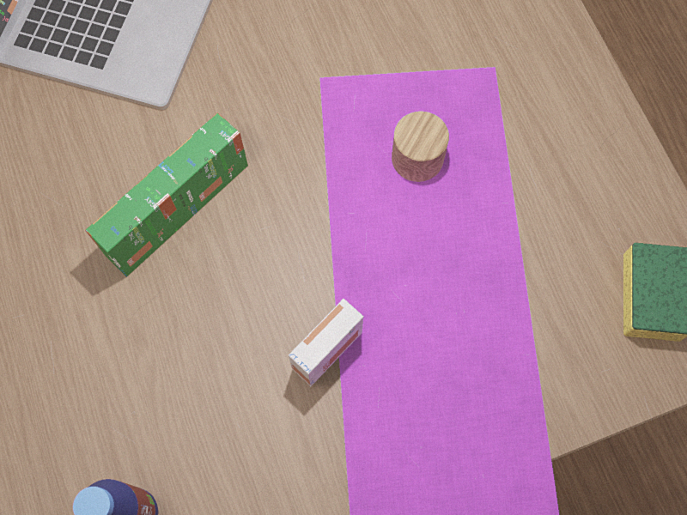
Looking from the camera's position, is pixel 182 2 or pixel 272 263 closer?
pixel 272 263

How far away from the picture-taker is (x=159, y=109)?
39.37 inches

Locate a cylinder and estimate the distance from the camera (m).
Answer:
[419,146], 0.923 m

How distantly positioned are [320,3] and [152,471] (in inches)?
22.47

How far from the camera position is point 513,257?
0.943m

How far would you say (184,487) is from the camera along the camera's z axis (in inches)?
34.14

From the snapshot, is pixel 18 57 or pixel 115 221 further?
pixel 18 57

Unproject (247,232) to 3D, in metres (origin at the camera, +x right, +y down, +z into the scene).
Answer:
(-0.104, -0.028, 0.954)

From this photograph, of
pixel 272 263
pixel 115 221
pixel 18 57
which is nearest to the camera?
pixel 115 221

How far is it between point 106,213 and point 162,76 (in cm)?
21.1

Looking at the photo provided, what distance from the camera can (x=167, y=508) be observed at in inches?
33.88

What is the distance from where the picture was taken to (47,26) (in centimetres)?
102.3

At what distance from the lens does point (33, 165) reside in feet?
3.215

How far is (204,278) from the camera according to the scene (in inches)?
36.90

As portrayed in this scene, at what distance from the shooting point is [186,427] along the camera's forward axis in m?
0.886

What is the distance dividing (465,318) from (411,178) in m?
0.165

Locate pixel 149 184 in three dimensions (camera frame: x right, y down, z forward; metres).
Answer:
(-0.195, -0.073, 0.883)

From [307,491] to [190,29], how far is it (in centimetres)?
54.2
